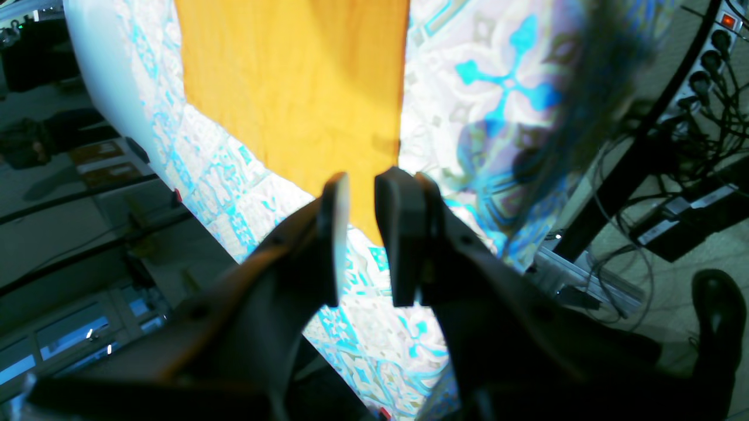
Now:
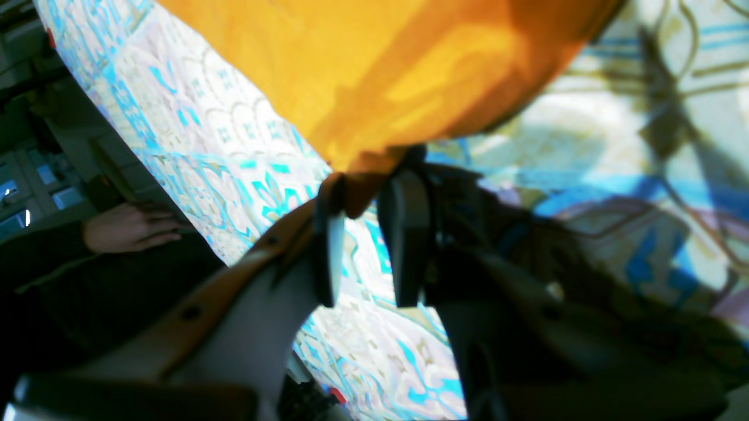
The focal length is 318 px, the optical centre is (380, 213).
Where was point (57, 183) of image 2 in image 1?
[147, 314]
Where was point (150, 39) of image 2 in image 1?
[263, 187]
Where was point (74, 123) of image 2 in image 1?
[166, 259]
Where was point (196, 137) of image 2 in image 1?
hidden
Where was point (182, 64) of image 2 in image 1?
[279, 196]
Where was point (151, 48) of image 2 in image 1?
[262, 191]
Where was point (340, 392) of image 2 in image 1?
[385, 407]
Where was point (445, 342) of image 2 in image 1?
hidden
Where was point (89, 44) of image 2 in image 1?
[217, 195]
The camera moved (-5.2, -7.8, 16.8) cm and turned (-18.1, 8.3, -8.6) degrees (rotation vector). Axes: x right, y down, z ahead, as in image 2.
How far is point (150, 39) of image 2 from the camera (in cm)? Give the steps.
In image 1: (263, 187)
Lens distortion: small
Without the rotation = (263, 187) rotated by (18.1, -8.3, 8.6) degrees = (207, 49)
Parallax in x = 207 - 150 = 57 px
Pixels from centre = 207 - 380 = -173 px
Depth = (focal length * move right - pixels from centre * move ahead) / parallax = (318 * (-5.2) - (-173) * 16.8) / 57 = (-1653.6 - (-2906.4)) / 57 = 1252.8 / 57 = 22.0 cm
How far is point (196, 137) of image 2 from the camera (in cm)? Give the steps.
In image 1: hidden, so can't triangulate
Depth ≈ 24.8 cm
